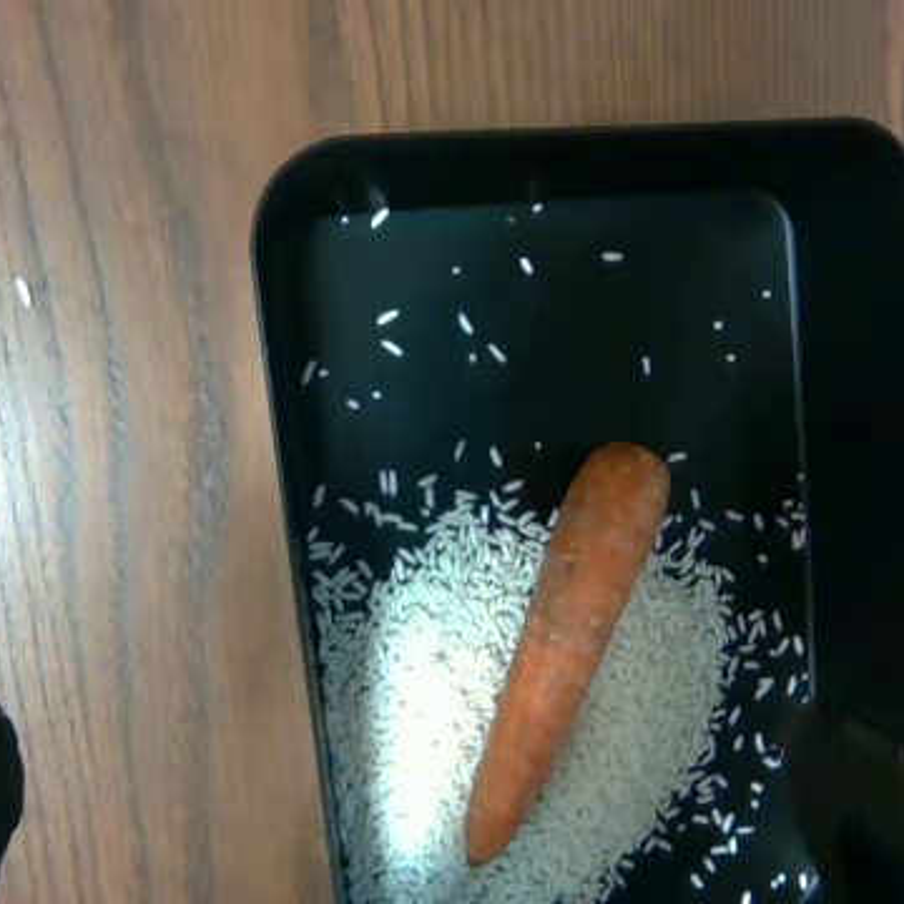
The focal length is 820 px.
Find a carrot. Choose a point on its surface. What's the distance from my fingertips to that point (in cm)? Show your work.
Where the fingertips would meet: at (386, 742), depth: about 9.5 cm
Carrot: at (616, 505), depth: about 22.2 cm
Ahead = object depth - fingertip depth = 22.2 - 9.5 = 12.7 cm
Right of the fingertips: about 6.1 cm
Down from the fingertips: about -2.0 cm
Total distance = sqrt(ahead^2 + right^2 + down^2) = sqrt(12.7^2 + 6.1^2 + (-2.0)^2) = 14.2 cm
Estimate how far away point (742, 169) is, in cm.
23.8
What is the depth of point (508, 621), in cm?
24.5
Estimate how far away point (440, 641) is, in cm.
24.1
